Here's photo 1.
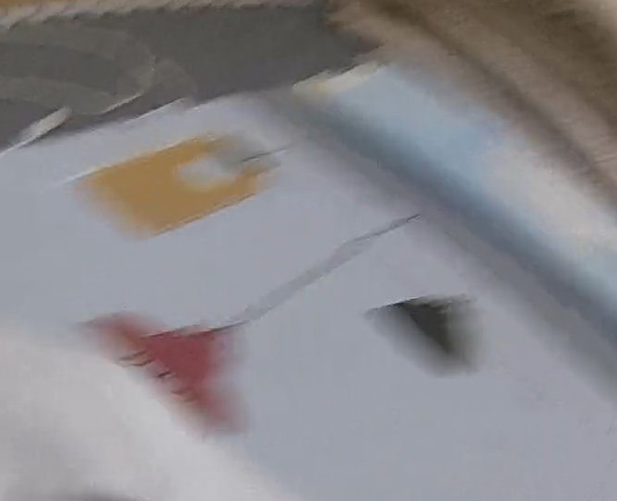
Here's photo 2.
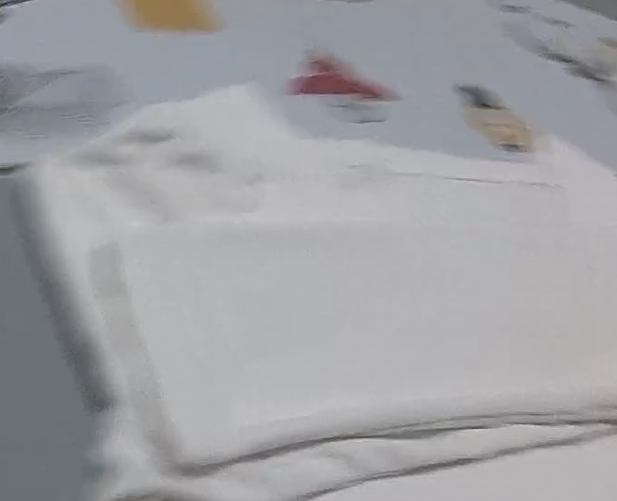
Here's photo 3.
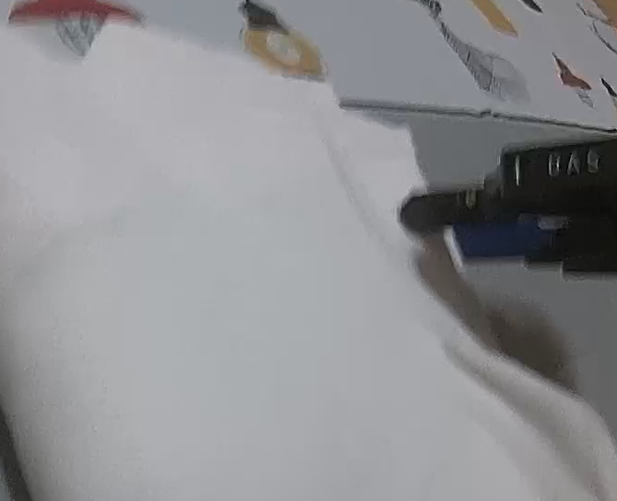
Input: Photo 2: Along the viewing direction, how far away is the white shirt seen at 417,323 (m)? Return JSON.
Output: {"result_m": 0.339}
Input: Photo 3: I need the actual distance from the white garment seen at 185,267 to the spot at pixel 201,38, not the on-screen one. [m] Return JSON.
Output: {"result_m": 0.194}
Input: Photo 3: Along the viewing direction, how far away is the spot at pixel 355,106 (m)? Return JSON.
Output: {"result_m": 0.438}
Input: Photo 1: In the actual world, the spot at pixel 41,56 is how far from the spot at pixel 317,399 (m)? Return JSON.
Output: {"result_m": 0.360}
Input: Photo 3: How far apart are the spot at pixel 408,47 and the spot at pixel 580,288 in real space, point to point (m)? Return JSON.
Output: {"result_m": 0.227}
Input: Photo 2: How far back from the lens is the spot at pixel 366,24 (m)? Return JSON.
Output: {"result_m": 0.555}
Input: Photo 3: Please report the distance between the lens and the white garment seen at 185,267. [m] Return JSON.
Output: {"result_m": 0.249}
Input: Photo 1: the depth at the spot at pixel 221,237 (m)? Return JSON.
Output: {"result_m": 0.411}
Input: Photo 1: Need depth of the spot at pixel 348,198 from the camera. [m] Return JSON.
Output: {"result_m": 0.515}
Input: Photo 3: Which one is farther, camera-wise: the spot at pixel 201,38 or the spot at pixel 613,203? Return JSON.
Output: {"result": "spot at pixel 201,38"}
